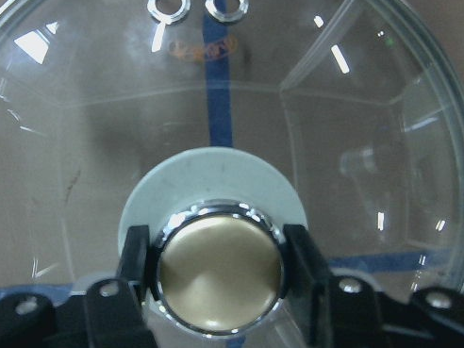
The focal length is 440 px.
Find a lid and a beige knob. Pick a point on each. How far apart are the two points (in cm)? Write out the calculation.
Lid: at (171, 41), depth ≈ 18.5 cm
Beige knob: at (221, 264), depth ≈ 13.2 cm
Difference in the image plane ≈ 8.1 cm
Depth difference = 18.5 - 13.2 = 5.3 cm
Total distance = sqrt(difference in the image plane^2 + depth difference^2) = sqrt(8.1^2 + 5.3^2) = 9.7 cm
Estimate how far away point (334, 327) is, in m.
0.088
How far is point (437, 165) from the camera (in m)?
0.196
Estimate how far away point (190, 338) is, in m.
0.220
